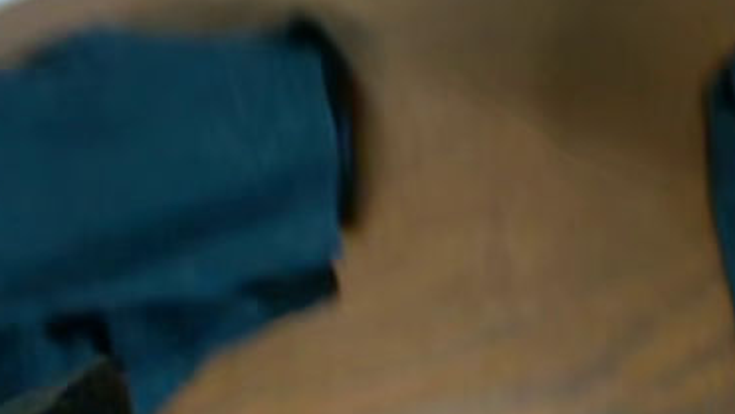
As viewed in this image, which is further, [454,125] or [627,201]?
[454,125]

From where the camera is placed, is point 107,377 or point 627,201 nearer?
point 107,377

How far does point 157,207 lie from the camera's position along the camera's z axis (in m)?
0.337

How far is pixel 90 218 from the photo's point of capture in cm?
34.7

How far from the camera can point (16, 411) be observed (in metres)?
0.079

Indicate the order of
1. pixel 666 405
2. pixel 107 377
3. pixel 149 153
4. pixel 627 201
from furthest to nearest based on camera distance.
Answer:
pixel 149 153 → pixel 627 201 → pixel 666 405 → pixel 107 377

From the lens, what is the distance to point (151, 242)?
33.7 centimetres

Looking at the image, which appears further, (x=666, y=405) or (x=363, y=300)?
(x=363, y=300)

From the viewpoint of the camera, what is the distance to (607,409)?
0.272m

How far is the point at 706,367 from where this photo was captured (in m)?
0.261

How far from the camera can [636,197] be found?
0.934ft

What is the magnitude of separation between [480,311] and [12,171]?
253 millimetres

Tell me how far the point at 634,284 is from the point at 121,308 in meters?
0.250

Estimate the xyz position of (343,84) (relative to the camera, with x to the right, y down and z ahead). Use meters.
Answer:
(-0.012, -0.067, 0.350)

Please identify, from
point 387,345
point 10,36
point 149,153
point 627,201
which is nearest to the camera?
point 627,201

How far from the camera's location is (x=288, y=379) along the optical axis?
12.83 inches

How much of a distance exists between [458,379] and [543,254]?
0.228ft

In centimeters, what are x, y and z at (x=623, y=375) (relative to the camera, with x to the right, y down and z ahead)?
(11.1, 7.3, 27.2)

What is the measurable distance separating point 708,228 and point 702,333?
0.151 feet

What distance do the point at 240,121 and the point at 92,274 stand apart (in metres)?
0.109

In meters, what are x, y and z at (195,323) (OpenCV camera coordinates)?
(-0.084, 0.058, 0.335)

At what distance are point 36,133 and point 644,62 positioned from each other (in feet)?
1.027

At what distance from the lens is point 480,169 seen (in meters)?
0.314
